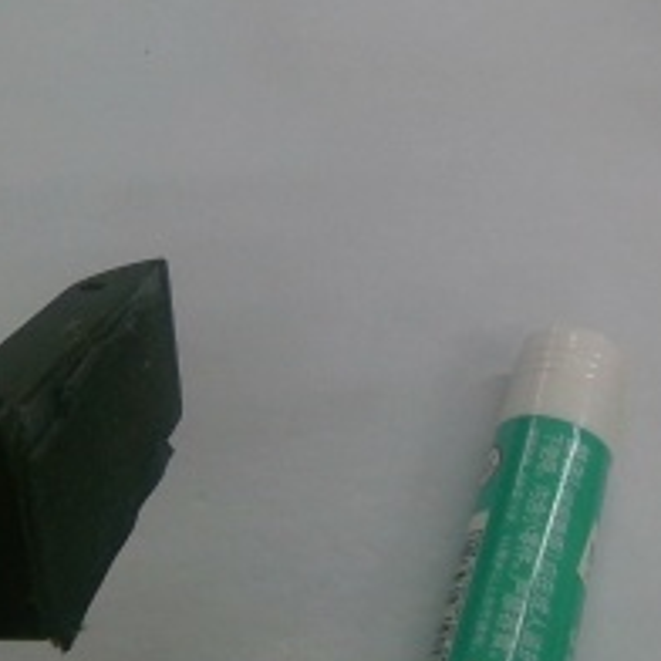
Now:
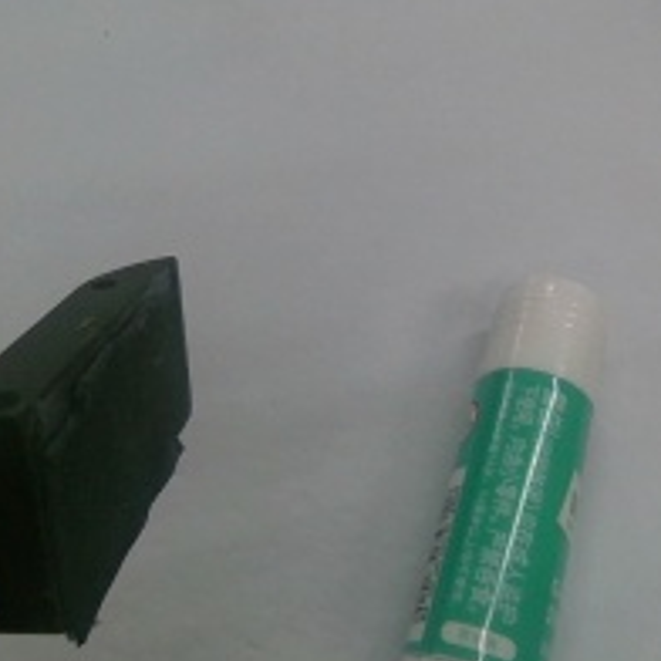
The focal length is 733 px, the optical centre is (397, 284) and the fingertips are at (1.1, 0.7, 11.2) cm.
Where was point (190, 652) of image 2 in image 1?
out of view
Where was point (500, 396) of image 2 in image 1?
[523, 442]
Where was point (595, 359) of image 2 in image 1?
[614, 408]
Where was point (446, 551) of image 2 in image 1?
[467, 594]
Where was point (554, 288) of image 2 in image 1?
[577, 338]
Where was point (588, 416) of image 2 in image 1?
[607, 466]
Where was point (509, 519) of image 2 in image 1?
[530, 566]
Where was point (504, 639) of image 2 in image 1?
out of view
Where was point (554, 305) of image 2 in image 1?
[578, 355]
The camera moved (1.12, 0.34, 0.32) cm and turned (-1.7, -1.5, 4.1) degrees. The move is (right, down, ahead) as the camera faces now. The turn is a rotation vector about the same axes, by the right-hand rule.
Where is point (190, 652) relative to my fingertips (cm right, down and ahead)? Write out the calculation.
Same point in image 1: out of view, so can't triangulate
Depth by eye ≈ 13.1 cm
Right of the camera = (x - centre x) * depth / focal length = (190 - 397) * 13.1 / 733 = -3.7 cm
Down from the camera = (y - centre y) * depth / focal length = (652 - 284) * 13.1 / 733 = 6.6 cm
From the fingertips = (right, down, depth) - fingertips = (-3.7, 6.6, 13.1) - (1.1, 0.7, 11.2) = (-4.8, 5.9, 1.9) cm
Is that point where the fingertips would close? no
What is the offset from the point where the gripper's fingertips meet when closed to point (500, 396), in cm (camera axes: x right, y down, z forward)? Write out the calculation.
Same point in image 1: (523, 442)
Lens distortion: small
Corrected for the turn = (523, 442) rotated by (1.7, 1.5, -4.1) degrees = (552, 410)
Shift in x = 552 - 500 = 52 px
Pixels from centre = 552 - 397 = 155 px
Depth = (focal length * move right - pixels from centre * move ahead) / shift = (733 * 1.12 - 155 * 0.32) / 52 = (820.96 - 49.6) / 52 = 771.36 / 52 = 14.8 cm
Right of the camera = (x - centre x) * depth / focal length = (500 - 397) * 14.8 / 733 = 2.1 cm
Down from the camera = (y - centre y) * depth / focal length = (396 - 284) * 14.8 / 733 = 2.3 cm
From the fingertips = (right, down, depth) - fingertips = (2.1, 2.3, 14.8) - (1.1, 0.7, 11.2) = (1.0, 1.6, 3.6) cm
Is that point where the fingertips would close? no
